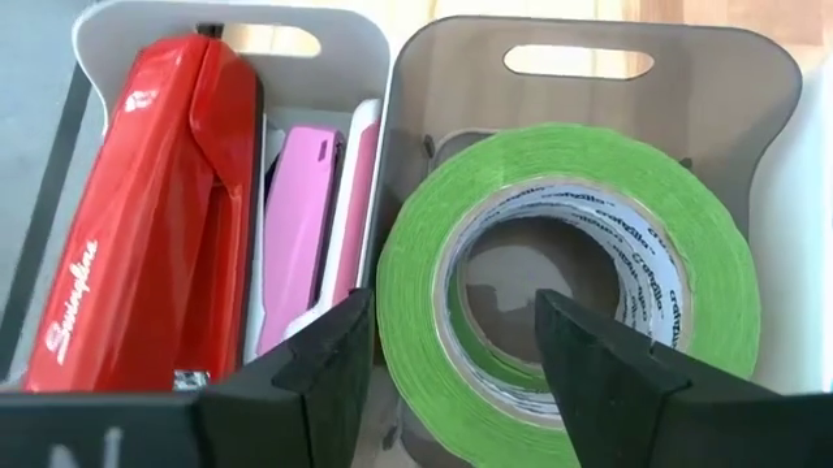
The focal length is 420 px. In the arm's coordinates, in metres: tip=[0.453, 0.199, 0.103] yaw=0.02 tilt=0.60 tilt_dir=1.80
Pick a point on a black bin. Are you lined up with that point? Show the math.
Black bin: pixel (729, 59)
Going straight down, the gripper lands at: (468, 321)
Gap right in the image ~ 0.097 m
Gap up in the image ~ 0.091 m
Image right, in the arm's axes = (cos(yaw), sin(yaw)) = (cos(0.02), sin(0.02)) = (1.000, 0.020)
Image up, in the arm's axes = (-sin(yaw), cos(yaw)) = (-0.020, 1.000)
Move = gap right * image right + gap up * image up = 0.097 * (1.000, 0.020) + 0.091 * (-0.020, 1.000) = (0.095, 0.093) m
Target = tip + move = (0.453, 0.199) + (0.095, 0.093) = (0.548, 0.292) m
Length of the move = sqrt(0.095**2 + 0.093**2) = 0.133 m
Lined up (within 0.02 m)? 0.133 >= 0.02, so no
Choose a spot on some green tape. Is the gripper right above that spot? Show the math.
Green tape: pixel (579, 161)
Going straight down, the gripper lands at: (468, 321)
Gap right in the image ~ 0.039 m
Gap up in the image ~ 0.050 m
Image right, in the arm's axes = (cos(yaw), sin(yaw)) = (cos(0.02), sin(0.02)) = (1.000, 0.020)
Image up, in the arm's axes = (-sin(yaw), cos(yaw)) = (-0.020, 1.000)
Move = gap right * image right + gap up * image up = 0.039 * (1.000, 0.020) + 0.050 * (-0.020, 1.000) = (0.038, 0.051) m
Target = tip + move = (0.453, 0.199) + (0.038, 0.051) = (0.491, 0.250) m
Length of the move = sqrt(0.038**2 + 0.051**2) = 0.064 m
Lined up (within 0.02 m)? 0.064 >= 0.02, so no
